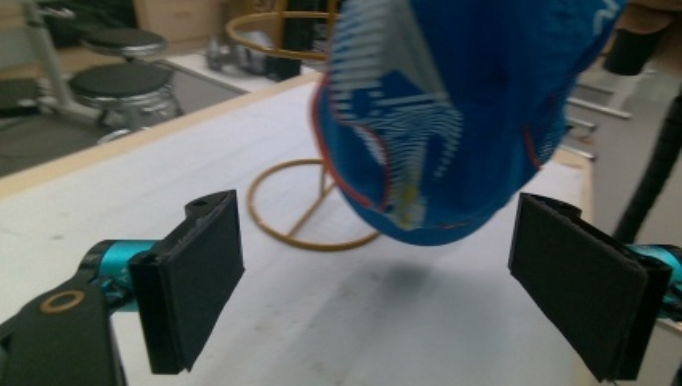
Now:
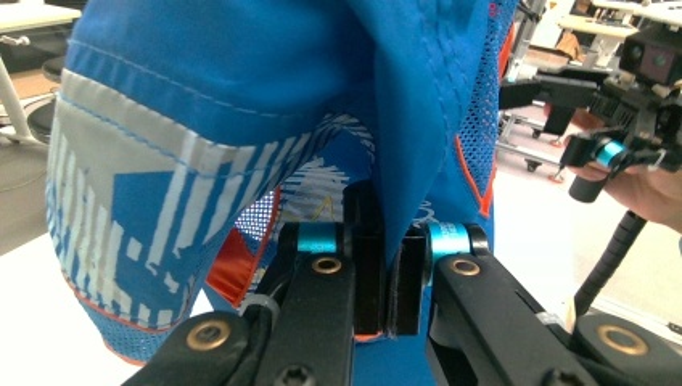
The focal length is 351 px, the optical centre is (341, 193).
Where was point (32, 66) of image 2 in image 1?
[74, 44]
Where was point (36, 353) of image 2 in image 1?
[64, 234]
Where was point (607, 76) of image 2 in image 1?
out of view
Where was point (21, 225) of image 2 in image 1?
hidden
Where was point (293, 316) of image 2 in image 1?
on the gripper
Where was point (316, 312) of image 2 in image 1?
on the gripper
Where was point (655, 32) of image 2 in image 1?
out of view
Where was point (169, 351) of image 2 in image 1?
on the gripper
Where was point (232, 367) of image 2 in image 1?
on the gripper
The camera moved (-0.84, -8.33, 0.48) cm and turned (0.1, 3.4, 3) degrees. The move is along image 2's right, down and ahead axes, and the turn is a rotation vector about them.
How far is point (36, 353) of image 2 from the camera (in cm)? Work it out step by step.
Same point in image 1: (64, 234)
Lens distortion: small
With the camera's turn undone = (64, 234) rotated by (-0.1, -3.4, -3) degrees = (31, 252)
Disparity in y = 252 - 353 = -101 px
Pixels from centre = 252 - 193 = 59 px
Depth = (focal length * move down - pixels from centre * move ahead) / disparity = (351 * (-8.33) - 59 * 0.48) / (-101) = (-2923.83 - 28.32) / (-101) = -2952.15 / (-101) = 29.2 cm
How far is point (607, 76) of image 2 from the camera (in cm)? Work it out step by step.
Same point in image 1: out of view, so can't triangulate
Depth by eye ≈ 28.3 cm
